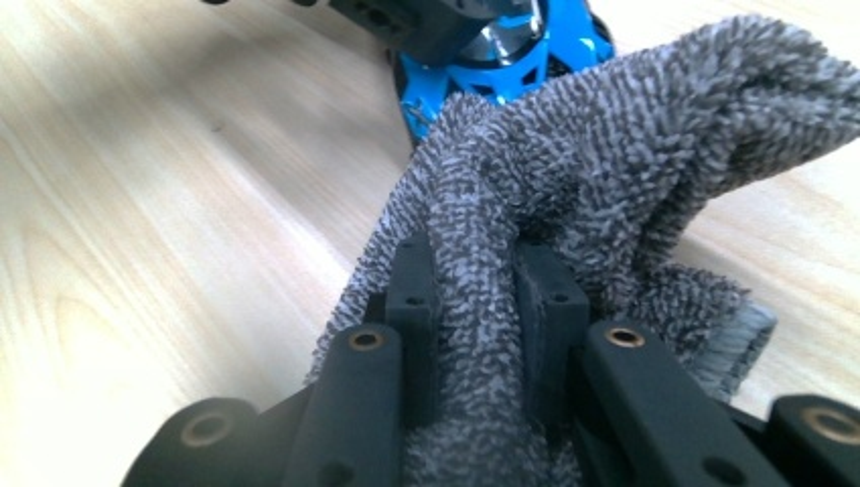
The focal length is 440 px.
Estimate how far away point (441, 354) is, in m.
0.075
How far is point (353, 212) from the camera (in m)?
0.147
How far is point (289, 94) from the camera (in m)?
0.178
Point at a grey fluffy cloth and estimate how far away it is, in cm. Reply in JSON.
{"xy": [587, 167], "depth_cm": 8.1}
